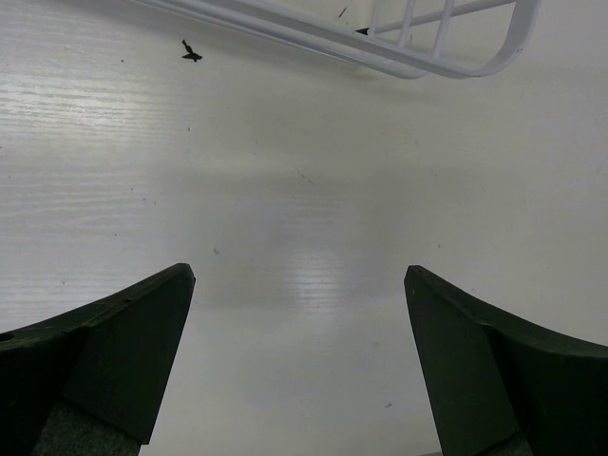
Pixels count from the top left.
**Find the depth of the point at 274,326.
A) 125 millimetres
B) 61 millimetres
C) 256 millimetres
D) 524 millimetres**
C

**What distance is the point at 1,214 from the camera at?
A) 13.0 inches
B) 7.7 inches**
B

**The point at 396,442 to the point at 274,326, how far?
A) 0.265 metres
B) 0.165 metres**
B

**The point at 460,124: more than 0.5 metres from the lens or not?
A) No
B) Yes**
A

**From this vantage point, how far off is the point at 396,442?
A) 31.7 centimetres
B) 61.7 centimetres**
A

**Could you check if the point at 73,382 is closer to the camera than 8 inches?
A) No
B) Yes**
B

